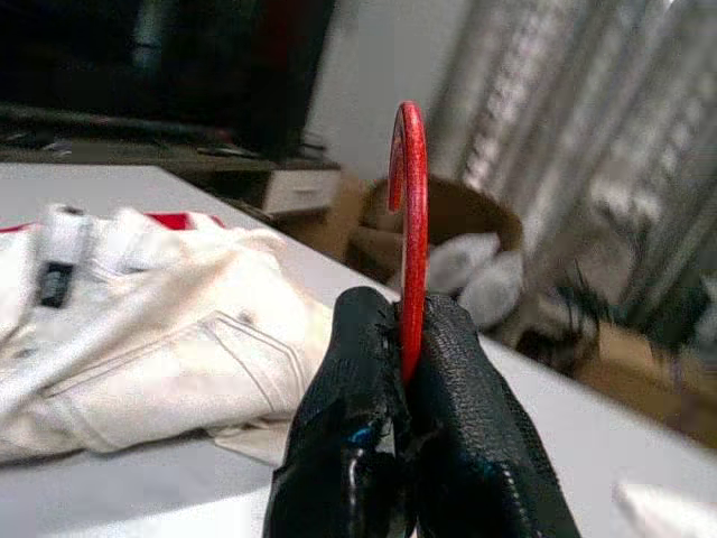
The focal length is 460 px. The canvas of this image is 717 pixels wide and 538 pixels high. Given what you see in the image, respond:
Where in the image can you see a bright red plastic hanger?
(409, 223)

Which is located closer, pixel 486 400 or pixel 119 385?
pixel 486 400

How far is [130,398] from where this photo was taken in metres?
0.306

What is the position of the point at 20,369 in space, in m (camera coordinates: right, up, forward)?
(-0.204, -0.063, 0.273)

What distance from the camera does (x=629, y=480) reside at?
50.0cm

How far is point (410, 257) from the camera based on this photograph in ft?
0.240

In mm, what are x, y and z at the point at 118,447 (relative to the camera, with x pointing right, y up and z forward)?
(-165, -126, 311)

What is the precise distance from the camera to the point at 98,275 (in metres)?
0.375

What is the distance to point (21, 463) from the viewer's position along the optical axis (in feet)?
1.031

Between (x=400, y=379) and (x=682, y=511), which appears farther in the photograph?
(x=682, y=511)

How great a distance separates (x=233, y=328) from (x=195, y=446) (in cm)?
10.2

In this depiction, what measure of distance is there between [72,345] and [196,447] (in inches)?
5.27

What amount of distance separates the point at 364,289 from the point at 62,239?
37.8 cm

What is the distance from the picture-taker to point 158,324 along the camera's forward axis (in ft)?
1.100

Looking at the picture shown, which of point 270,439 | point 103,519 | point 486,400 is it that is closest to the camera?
point 486,400

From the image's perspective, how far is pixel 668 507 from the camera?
47.2 centimetres

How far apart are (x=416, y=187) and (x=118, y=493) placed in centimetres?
34.5

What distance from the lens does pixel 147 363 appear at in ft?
1.054
